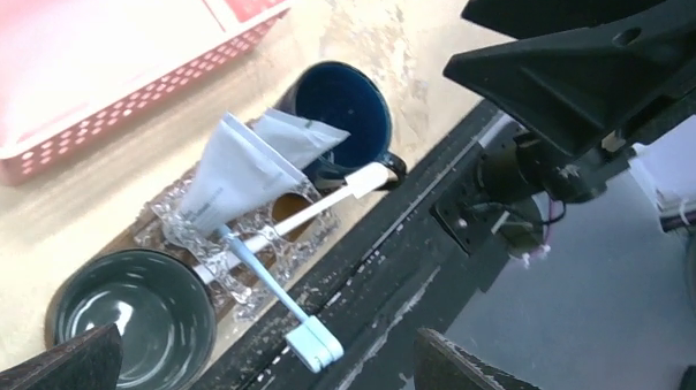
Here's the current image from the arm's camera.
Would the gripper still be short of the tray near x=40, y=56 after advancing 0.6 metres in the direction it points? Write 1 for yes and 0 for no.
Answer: 0
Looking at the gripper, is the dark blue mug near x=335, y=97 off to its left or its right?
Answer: right
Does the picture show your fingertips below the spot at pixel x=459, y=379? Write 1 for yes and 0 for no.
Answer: 0
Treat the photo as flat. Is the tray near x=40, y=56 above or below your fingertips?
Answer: above
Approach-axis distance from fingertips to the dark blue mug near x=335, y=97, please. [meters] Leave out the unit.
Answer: 0.291
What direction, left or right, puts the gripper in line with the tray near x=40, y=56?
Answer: left
